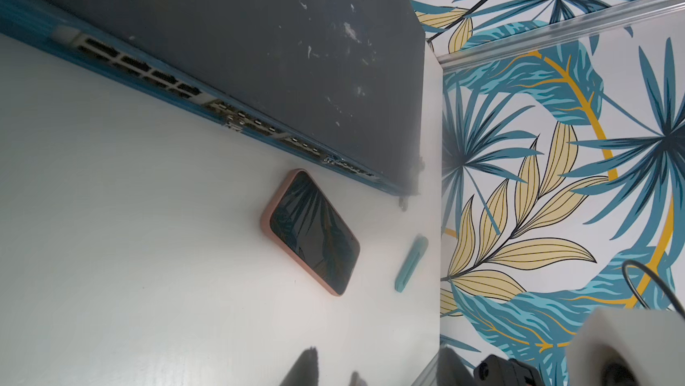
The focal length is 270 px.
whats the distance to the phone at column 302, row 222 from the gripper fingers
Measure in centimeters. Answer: Around 20.5cm
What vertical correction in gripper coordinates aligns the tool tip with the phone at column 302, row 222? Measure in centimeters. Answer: Down by 5.6cm
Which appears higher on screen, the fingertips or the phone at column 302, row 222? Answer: The phone at column 302, row 222
